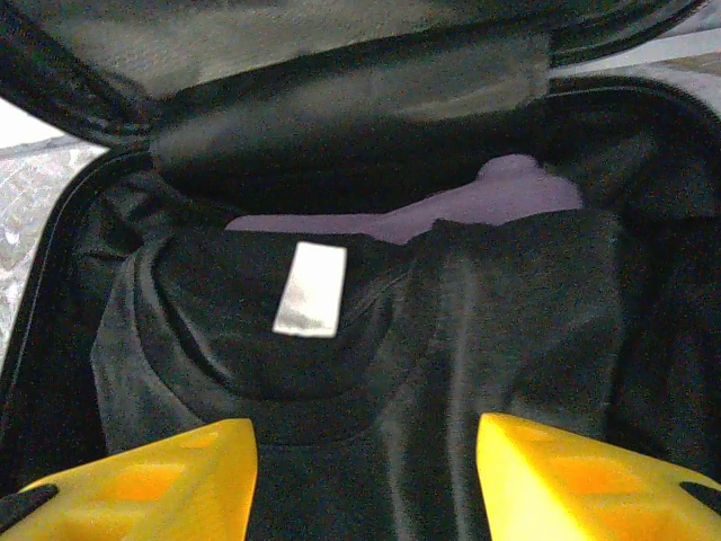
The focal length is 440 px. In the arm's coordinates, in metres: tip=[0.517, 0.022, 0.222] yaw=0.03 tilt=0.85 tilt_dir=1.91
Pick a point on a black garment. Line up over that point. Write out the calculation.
Black garment: at (466, 321)
Going straight down, the gripper lands at: (445, 433)
Offset right in the picture ≈ 0.014 m
Offset up in the picture ≈ 0.044 m
Picture right, in the arm's axes = (cos(yaw), sin(yaw)) = (cos(0.03), sin(0.03)) = (1.000, 0.030)
Picture up, in the arm's axes = (-sin(yaw), cos(yaw)) = (-0.030, 1.000)
Move = offset right · picture right + offset up · picture up = 0.014 · (1.000, 0.030) + 0.044 · (-0.030, 1.000) = (0.013, 0.044) m
Target = tip + move = (0.517, 0.022) + (0.013, 0.044) = (0.530, 0.066) m
Distance to move = √(0.013² + 0.044²) = 0.046 m
Lined up before moving (within 0.02 m)? 0.046 ≥ 0.02, so no
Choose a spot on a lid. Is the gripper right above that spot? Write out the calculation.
Lid: at (98, 68)
Going straight down, the gripper lands at: (445, 433)
Offset right in the picture ≈ -0.175 m
Offset up in the picture ≈ 0.202 m
Picture right, in the arm's axes = (cos(yaw), sin(yaw)) = (cos(0.03), sin(0.03)) = (1.000, 0.030)
Picture up, in the arm's axes = (-sin(yaw), cos(yaw)) = (-0.030, 1.000)
Move = offset right · picture right + offset up · picture up = -0.175 · (1.000, 0.030) + 0.202 · (-0.030, 1.000) = (-0.181, 0.197) m
Target = tip + move = (0.517, 0.022) + (-0.181, 0.197) = (0.336, 0.219) m
Distance to move = √((-0.181)² + 0.197²) = 0.268 m
Lined up (within 0.02 m)? 0.268 ≥ 0.02, so no
